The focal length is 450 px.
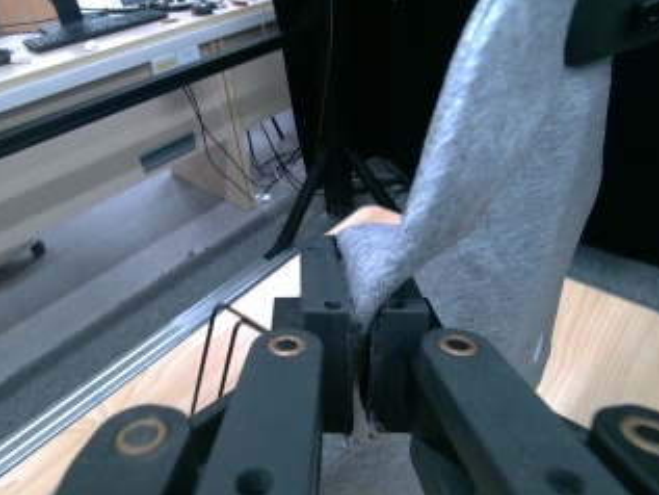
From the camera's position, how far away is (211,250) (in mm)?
1652

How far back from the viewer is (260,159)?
85.35 inches

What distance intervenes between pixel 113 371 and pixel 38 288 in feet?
1.823

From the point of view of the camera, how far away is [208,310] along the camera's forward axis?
1406mm

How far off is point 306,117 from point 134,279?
833mm

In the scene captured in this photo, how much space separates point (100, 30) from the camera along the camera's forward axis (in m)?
1.323

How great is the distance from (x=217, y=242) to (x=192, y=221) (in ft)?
0.654

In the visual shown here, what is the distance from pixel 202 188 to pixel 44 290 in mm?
776

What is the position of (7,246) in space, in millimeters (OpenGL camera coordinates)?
(-903, 3, -1191)

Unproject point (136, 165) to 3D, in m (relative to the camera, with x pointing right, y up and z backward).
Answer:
(-0.623, 0.265, -1.404)

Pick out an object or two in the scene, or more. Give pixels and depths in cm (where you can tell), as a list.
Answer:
- keyboard [82,30]: 133.6 cm
- grey cloth [491,186]

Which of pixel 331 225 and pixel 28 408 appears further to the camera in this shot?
pixel 331 225

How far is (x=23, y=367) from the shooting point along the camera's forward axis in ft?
4.144

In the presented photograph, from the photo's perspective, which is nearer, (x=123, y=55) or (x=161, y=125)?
(x=123, y=55)

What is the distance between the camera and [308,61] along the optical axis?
1.426 meters

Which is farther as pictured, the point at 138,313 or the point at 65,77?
the point at 138,313

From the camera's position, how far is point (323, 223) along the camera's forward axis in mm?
1781

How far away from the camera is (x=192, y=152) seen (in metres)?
1.555
